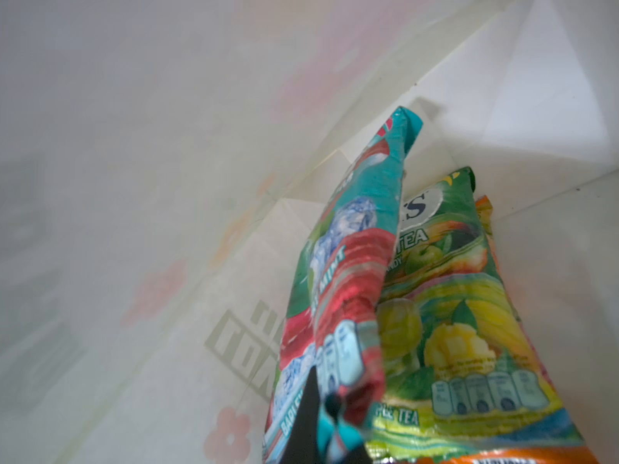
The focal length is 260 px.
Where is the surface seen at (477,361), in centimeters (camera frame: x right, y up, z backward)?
(7.3, -5.3, -10.9)

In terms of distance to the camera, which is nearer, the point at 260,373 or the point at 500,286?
the point at 500,286

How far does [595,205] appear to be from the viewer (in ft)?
0.464

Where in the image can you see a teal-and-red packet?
(344, 281)

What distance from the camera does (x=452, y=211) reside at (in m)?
0.156

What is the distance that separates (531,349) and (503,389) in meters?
0.023

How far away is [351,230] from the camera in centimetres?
9.0

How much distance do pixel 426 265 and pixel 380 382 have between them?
0.100m

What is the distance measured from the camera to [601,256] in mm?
136

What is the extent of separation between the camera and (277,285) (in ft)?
0.634

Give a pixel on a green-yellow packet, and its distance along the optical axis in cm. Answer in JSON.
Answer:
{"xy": [449, 321], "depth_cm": 12.5}

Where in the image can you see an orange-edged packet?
[485,209]

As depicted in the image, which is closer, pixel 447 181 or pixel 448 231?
pixel 448 231

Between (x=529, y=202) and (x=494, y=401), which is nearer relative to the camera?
(x=494, y=401)

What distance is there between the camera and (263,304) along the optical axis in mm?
181

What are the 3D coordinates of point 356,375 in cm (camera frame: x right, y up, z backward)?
(1.2, -3.3, -6.3)

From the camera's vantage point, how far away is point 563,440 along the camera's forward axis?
8.7 cm

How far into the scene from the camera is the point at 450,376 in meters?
0.114

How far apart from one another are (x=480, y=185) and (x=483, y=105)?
0.210ft

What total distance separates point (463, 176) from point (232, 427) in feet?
0.663
